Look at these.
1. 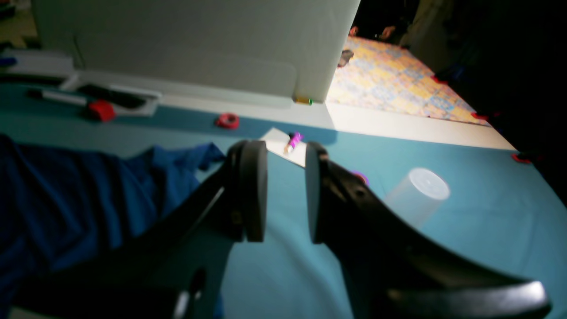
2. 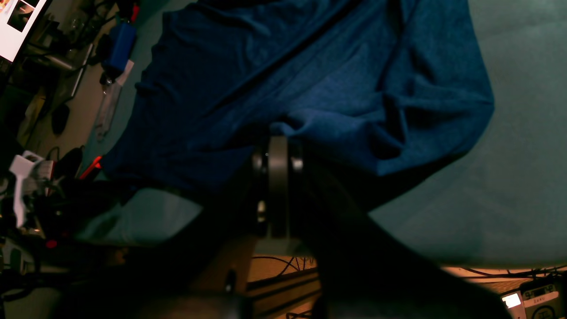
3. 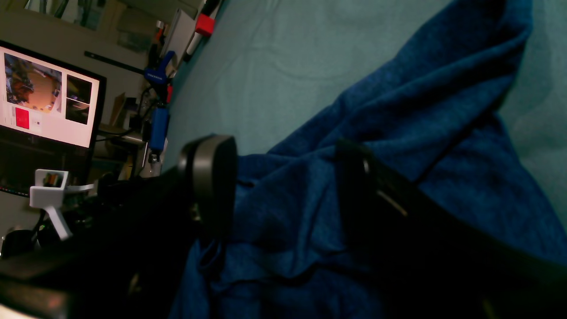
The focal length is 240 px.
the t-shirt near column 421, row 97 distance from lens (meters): 0.103
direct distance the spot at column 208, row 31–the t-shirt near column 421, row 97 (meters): 0.512
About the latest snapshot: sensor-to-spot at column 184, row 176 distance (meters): 0.080
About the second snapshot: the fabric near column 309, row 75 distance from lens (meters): 0.272
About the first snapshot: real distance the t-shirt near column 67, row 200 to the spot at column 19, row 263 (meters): 0.098
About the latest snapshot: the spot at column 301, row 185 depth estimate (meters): 0.144
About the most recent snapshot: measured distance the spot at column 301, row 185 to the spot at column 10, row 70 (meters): 0.978
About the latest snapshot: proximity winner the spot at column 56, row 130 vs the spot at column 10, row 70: spot at column 10, row 70
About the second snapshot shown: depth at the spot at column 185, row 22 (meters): 0.516
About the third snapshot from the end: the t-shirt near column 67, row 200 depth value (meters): 0.367
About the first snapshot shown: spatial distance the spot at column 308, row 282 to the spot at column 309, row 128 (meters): 0.381
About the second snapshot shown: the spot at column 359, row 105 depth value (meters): 0.229
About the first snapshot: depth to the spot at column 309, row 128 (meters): 0.627
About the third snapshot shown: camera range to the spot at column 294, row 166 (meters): 0.143
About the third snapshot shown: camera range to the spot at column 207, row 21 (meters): 0.504
